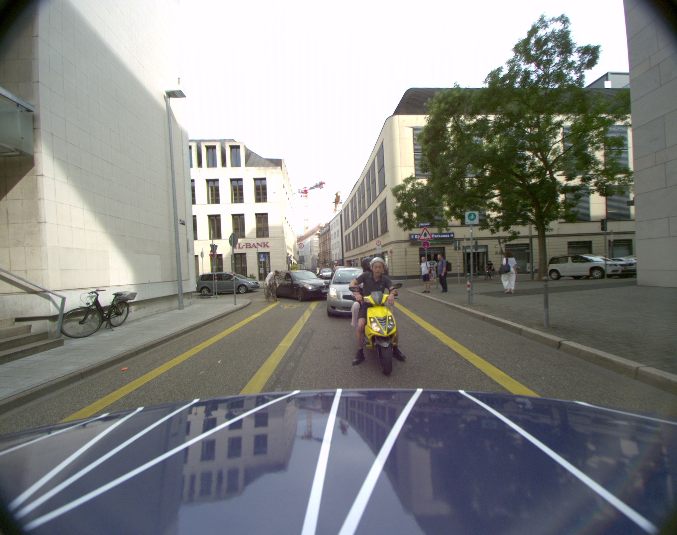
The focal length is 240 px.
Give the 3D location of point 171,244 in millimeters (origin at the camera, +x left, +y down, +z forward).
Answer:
(6713, -1038, 9482)

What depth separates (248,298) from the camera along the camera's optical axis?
48.6 ft

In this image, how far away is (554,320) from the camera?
18.9ft

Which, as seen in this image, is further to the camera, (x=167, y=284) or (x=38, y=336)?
(x=167, y=284)

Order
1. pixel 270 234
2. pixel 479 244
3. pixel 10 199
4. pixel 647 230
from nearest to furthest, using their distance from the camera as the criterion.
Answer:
pixel 10 199 → pixel 647 230 → pixel 270 234 → pixel 479 244

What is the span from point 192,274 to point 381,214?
2457 cm

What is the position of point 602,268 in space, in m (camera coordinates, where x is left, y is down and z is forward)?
(-15.03, -0.07, 13.60)

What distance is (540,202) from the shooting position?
46.2 ft

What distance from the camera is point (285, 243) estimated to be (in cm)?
2506

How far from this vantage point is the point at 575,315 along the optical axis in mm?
6088

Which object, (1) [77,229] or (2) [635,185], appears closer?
(1) [77,229]

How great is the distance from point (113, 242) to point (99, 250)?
48 cm

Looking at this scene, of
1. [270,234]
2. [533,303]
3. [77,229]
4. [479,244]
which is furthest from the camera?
[479,244]

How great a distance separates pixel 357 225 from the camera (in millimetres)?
48366

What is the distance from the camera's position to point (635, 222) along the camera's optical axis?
8.75m

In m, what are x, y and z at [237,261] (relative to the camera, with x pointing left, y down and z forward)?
(12.09, -1.03, 28.14)

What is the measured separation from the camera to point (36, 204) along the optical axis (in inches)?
199

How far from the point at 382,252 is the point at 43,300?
969 inches

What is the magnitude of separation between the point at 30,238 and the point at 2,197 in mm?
1012

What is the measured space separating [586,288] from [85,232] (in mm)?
17481

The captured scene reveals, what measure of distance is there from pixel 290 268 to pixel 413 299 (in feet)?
67.4

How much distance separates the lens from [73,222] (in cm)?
576

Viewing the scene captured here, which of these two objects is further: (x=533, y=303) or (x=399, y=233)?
(x=399, y=233)
